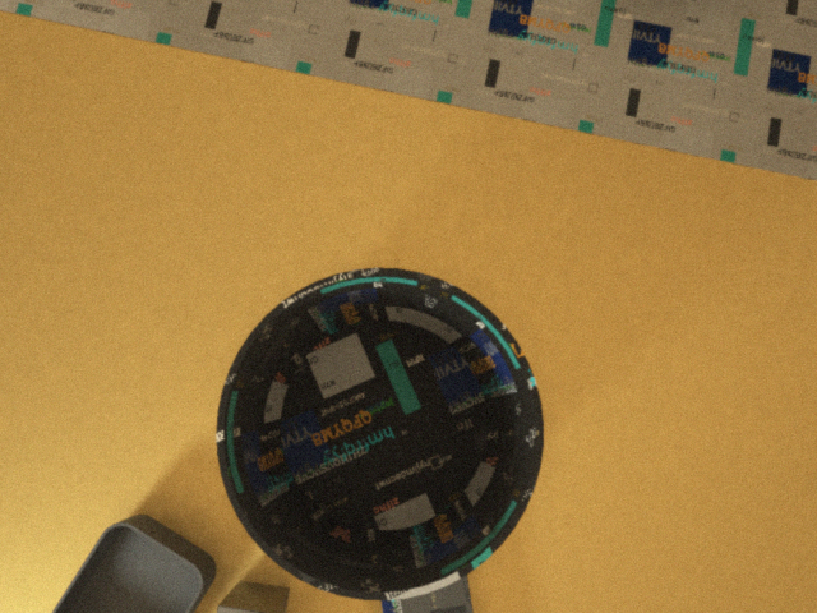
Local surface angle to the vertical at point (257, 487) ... 5°
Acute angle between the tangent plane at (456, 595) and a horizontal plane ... 0°
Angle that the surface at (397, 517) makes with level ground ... 0°
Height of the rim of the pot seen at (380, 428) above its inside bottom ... 0.136m
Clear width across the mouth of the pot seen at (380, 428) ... 0.211m
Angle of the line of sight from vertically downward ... 8°
